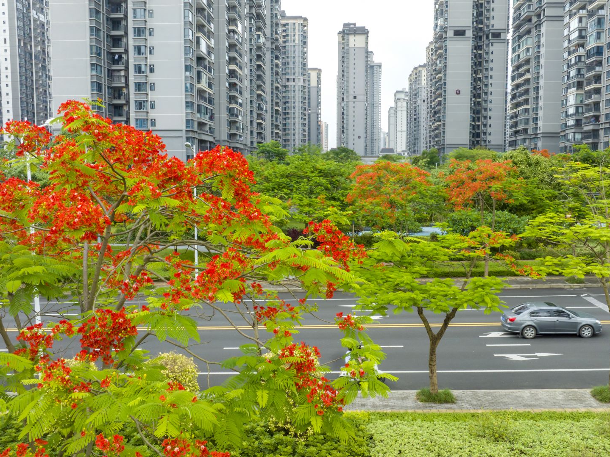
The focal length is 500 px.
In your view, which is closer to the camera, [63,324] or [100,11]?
[63,324]

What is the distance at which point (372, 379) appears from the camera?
21.8ft

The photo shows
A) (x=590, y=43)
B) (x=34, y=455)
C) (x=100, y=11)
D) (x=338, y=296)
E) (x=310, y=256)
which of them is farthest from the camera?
(x=590, y=43)

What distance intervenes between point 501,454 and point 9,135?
939 cm

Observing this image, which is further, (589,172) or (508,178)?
(508,178)

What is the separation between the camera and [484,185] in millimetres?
26673

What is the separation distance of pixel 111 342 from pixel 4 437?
5630 millimetres

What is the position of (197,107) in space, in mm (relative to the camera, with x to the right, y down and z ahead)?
(-10888, -12335, 50754)

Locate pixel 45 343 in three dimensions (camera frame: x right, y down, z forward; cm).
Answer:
(-299, 133, 580)

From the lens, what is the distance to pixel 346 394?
6.28 m

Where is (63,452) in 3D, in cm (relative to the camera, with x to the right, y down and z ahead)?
(-292, 272, 609)

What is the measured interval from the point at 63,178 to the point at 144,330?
15037 mm

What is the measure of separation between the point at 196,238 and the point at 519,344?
45.1ft

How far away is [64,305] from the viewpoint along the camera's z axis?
2029 centimetres

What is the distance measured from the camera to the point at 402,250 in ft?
25.2

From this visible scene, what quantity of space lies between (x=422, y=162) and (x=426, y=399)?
192 feet

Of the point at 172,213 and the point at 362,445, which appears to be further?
the point at 362,445

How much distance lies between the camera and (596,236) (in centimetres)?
1220

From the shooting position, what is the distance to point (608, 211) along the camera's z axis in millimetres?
14116

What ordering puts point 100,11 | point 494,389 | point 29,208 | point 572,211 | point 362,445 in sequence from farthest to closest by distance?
point 100,11 → point 572,211 → point 494,389 → point 362,445 → point 29,208

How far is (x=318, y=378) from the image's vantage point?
5.98 m

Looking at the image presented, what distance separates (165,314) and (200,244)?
1.68 m

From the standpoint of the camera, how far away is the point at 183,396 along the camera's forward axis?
4556 millimetres
